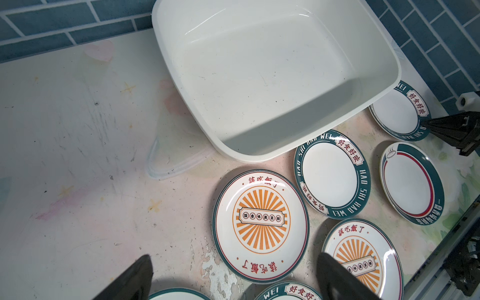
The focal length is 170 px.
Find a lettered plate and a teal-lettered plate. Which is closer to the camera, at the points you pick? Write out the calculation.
Lettered plate: pixel (260, 226), depth ~ 30.8 cm
Teal-lettered plate: pixel (332, 172), depth ~ 36.8 cm
Depths: 30.8 < 36.8
Closer to the camera: lettered plate
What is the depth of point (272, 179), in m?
0.32
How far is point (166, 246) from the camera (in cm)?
27.4
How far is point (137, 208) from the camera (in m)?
0.28
